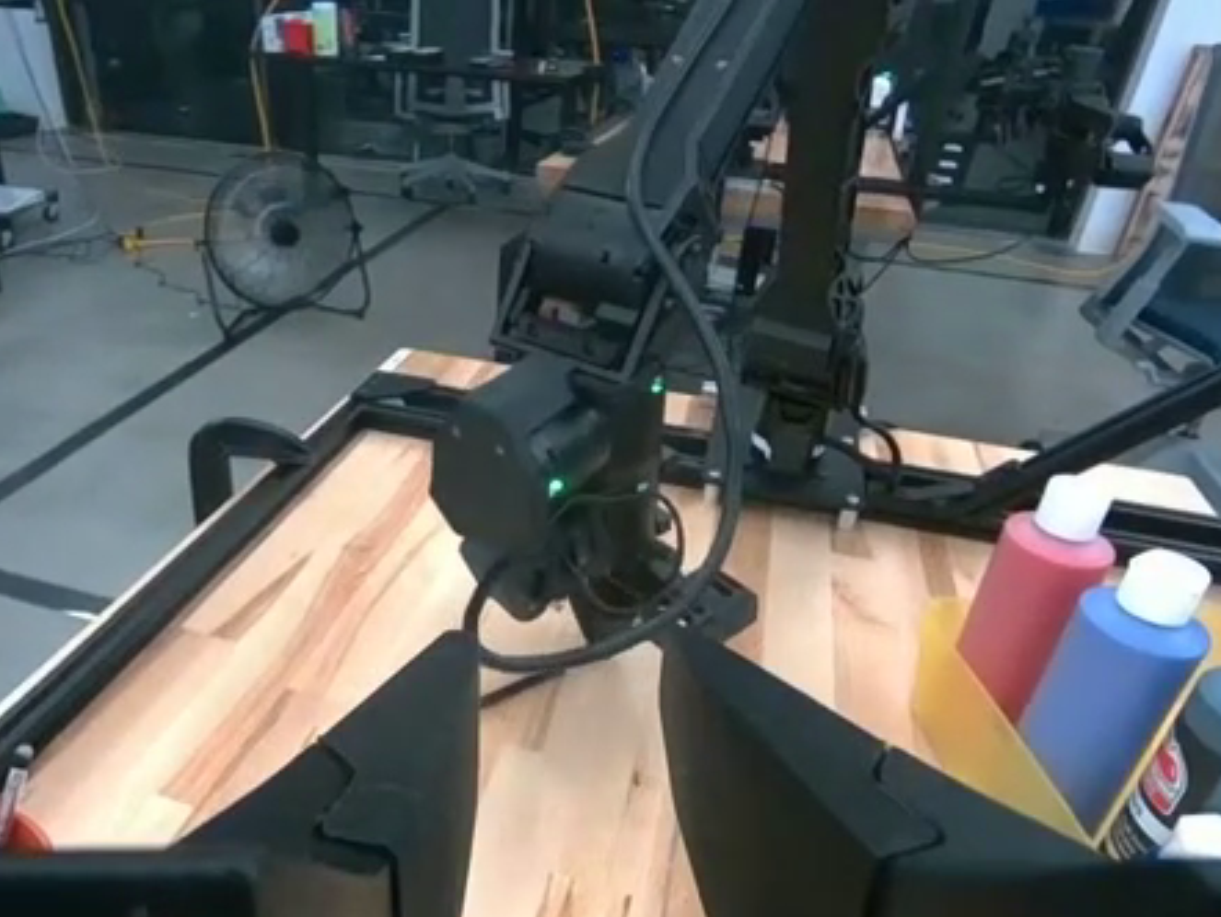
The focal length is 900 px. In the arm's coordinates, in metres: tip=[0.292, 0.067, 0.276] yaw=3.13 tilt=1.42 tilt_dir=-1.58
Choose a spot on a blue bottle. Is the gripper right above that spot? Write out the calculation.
Blue bottle: pixel (1136, 644)
Where the gripper would land: below the picture
Gap right in the picture ≈ 0.256 m
Gap up in the picture ≈ 0.210 m
Picture right, in the arm's axes = (cos(yaw), sin(yaw)) = (cos(3.13), sin(3.13)) = (-1.000, 0.012)
Picture up, in the arm's axes = (-sin(yaw), cos(yaw)) = (-0.012, -1.000)
Move = gap right × picture right + gap up × picture up = 0.256 × (-1.000, 0.012) + 0.210 × (-0.012, -1.000) = (-0.259, -0.207) m
Target = tip + move = (0.292, 0.067) + (-0.259, -0.207) = (0.033, -0.140) m
Distance to move = √((-0.259)² + (-0.207)²) = 0.332 m
Lined up (within 0.02 m)? 0.332 ≥ 0.02, so no
